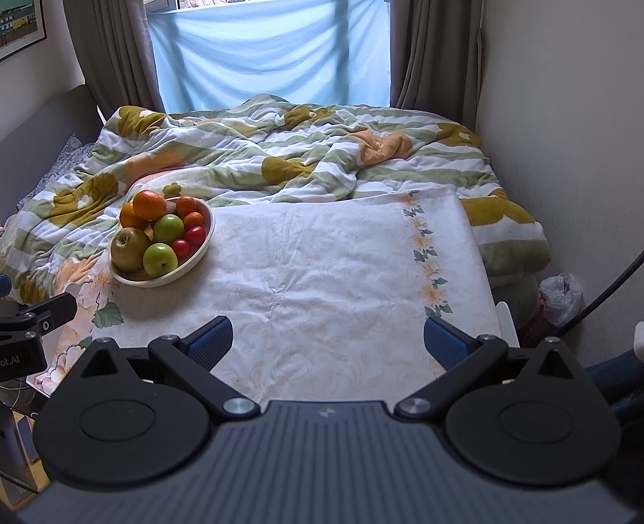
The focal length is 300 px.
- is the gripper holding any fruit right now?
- No, its jaws are empty.
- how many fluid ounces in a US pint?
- There are 16 US fluid ounces in a US pint.
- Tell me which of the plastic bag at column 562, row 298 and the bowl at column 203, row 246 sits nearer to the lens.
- the bowl
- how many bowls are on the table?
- There is one bowl on the table.
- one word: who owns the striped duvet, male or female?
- Unknown
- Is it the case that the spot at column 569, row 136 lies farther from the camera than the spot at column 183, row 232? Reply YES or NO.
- YES
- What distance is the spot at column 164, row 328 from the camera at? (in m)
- about 0.348 m
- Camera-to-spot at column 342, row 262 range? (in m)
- about 0.419 m
